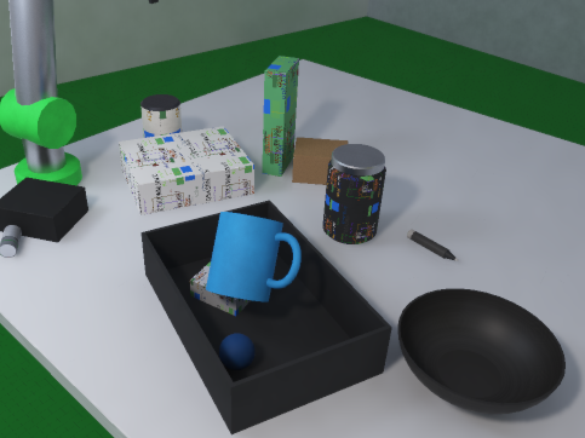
What's the distance to the box at 41,208 from the camera position, in centimetres? Answer in a sentence. The range from the camera to the box at 41,208 is 90.1 cm.
What's the distance to the ball at 236,351 from the camera position, in centimetres? Answer in a sentence. The ball at 236,351 appears at a camera distance of 69.1 cm.
Is pixel 342,388 at less than 90 cm from the camera? Yes or no? yes
